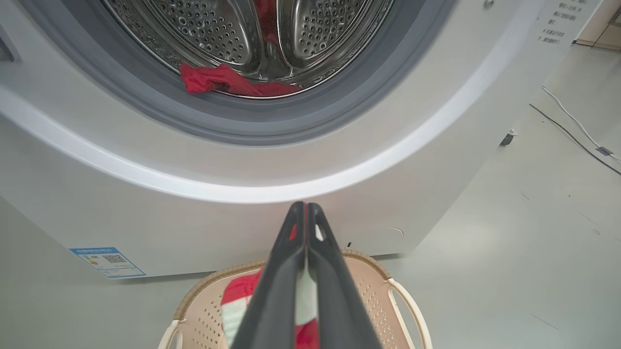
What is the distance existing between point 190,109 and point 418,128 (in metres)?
0.23

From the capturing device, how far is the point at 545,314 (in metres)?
0.42

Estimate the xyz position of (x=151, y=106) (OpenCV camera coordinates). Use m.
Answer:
(-0.141, -0.059, 0.211)

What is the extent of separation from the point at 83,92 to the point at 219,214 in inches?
7.14

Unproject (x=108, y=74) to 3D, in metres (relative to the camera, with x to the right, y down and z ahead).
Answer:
(-0.159, -0.079, 0.183)

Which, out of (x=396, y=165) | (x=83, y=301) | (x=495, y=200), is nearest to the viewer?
(x=396, y=165)

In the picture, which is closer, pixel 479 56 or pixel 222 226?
pixel 479 56

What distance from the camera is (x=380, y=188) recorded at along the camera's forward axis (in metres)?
0.30

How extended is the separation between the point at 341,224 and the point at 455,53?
0.825 feet

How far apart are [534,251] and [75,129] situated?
2.716ft

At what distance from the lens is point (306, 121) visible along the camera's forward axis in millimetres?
237

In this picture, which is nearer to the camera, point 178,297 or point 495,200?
point 178,297

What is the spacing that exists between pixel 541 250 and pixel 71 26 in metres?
0.84

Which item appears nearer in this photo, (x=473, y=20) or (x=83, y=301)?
(x=473, y=20)

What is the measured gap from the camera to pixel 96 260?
1.169 feet

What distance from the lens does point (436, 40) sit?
19.5cm

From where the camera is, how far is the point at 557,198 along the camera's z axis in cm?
65.1

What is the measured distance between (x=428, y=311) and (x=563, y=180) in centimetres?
69.7

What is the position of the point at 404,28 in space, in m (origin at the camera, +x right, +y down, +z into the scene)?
(0.080, -0.118, 0.190)

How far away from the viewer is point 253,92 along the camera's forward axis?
0.28 metres

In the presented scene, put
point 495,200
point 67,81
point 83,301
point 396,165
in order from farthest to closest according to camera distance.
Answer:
point 495,200 → point 83,301 → point 396,165 → point 67,81

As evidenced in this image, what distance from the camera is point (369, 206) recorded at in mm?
332

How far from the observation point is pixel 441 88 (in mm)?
227
